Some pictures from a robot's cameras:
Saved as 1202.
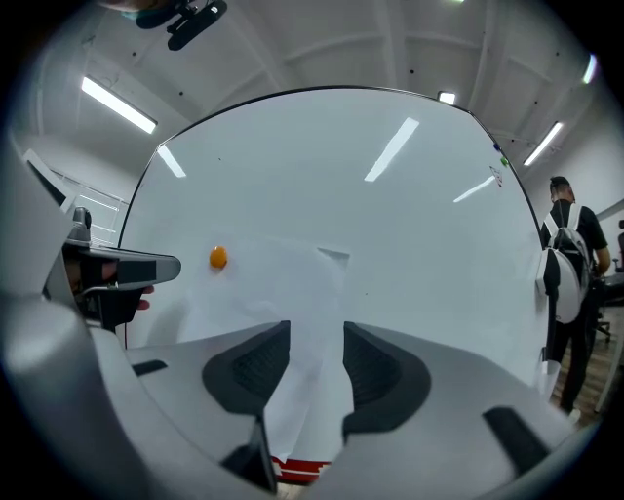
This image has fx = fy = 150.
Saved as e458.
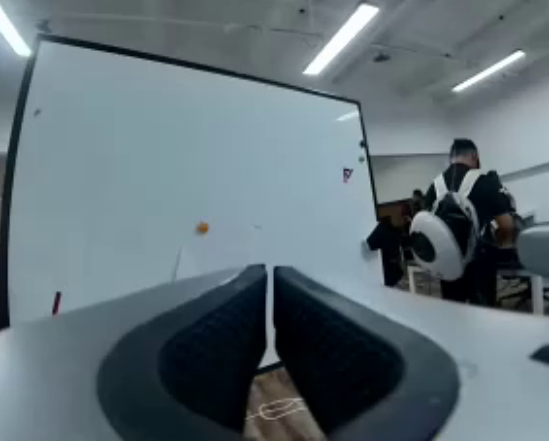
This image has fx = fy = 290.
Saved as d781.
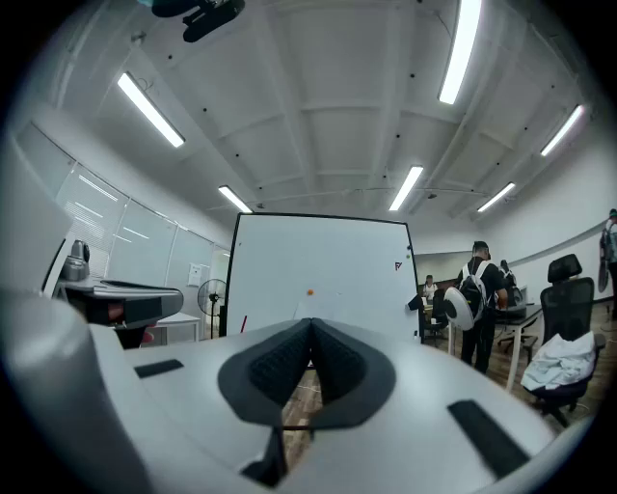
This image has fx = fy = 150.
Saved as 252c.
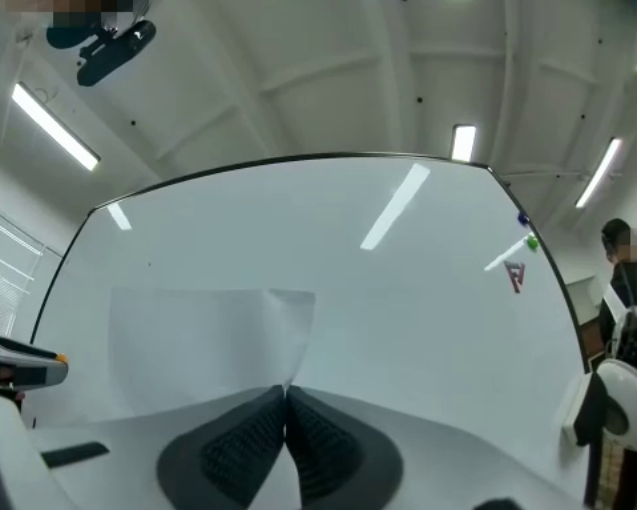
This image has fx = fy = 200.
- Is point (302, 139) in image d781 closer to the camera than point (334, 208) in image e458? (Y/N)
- N.
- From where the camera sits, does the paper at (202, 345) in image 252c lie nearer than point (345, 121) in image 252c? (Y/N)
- Y.
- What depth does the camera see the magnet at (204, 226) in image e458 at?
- ~31.9 inches.
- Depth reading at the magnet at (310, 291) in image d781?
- ~31.8 inches.
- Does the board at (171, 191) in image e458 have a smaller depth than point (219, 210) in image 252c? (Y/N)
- N.
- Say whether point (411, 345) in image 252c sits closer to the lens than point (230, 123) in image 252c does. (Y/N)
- Y.
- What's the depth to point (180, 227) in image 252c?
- ~13.6 inches.
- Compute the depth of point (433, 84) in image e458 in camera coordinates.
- ~190.6 inches.
